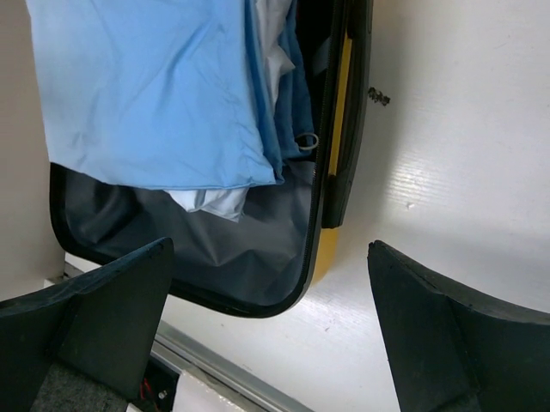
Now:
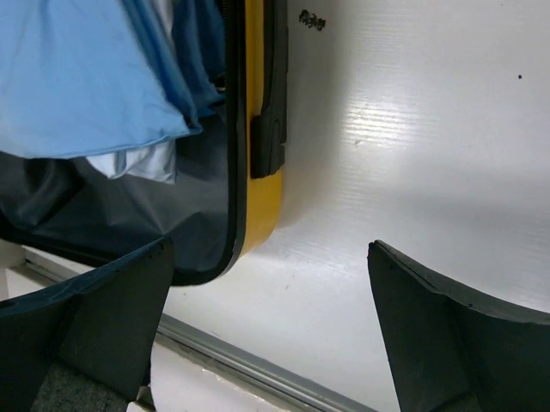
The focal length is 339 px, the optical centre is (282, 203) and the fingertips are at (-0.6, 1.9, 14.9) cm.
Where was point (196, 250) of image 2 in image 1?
[252, 284]
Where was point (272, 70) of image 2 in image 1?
[353, 138]
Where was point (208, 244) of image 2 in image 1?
[265, 279]
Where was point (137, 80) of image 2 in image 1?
[240, 136]
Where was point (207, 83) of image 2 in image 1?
[292, 143]
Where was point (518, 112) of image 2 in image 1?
out of view
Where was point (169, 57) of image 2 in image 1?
[270, 121]
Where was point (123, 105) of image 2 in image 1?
[220, 153]
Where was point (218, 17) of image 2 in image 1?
[305, 88]
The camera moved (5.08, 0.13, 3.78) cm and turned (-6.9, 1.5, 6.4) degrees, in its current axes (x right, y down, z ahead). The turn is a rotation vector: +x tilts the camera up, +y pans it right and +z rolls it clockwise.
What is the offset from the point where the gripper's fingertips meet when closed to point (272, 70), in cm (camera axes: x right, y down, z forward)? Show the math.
In image 1: (353, 138)
Lens distortion: small
With the camera's turn undone = (353, 138) rotated by (6.9, -1.5, -6.4) degrees = (336, 88)
Shift in x = 336 − 272 = 64 px
Pixels from centre = 336 − 282 = 54 px
Depth = (focal length × move right − pixels from centre × move ahead) ÷ shift = (339 × 5.08 − 54 × 3.78) ÷ 64 = (1722.12 − 204.12) ÷ 64 = 1518 ÷ 64 = 23.7 cm
Right of the camera = (x − centre x) × depth ÷ focal length = (272 − 282) × 23.7 ÷ 339 = -0.7 cm
Down from the camera = (y − centre y) × depth ÷ focal length = (70 − 203) × 23.7 ÷ 339 = -9.3 cm
Offset = (right, down, depth) − fingertips = (-0.7, -9.3, 23.7) − (-0.6, 1.9, 14.9) = (-0.1, -11.2, 8.8) cm
Would closing now pinch that exact spot? no
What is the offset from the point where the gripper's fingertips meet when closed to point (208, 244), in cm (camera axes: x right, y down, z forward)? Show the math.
In image 1: (265, 279)
Lens distortion: small
With the camera's turn undone = (265, 279) rotated by (6.9, -1.5, -6.4) degrees = (263, 239)
Shift in x = 263 − 208 = 55 px
Pixels from centre = 263 − 282 = -19 px
Depth = (focal length × move right − pixels from centre × move ahead) ÷ shift = (339 × 5.08 − (-19) × 3.78) ÷ 55 = (1722.12 − (-71.82)) ÷ 55 = 1793.94 ÷ 55 = 32.6 cm
Right of the camera = (x − centre x) × depth ÷ focal length = (208 − 282) × 32.6 ÷ 339 = -7.1 cm
Down from the camera = (y − centre y) × depth ÷ focal length = (244 − 203) × 32.6 ÷ 339 = 3.9 cm
Offset = (right, down, depth) − fingertips = (-7.1, 3.9, 32.6) − (-0.6, 1.9, 14.9) = (-6.5, 2.0, 17.7) cm
Would closing now pinch that exact spot? no
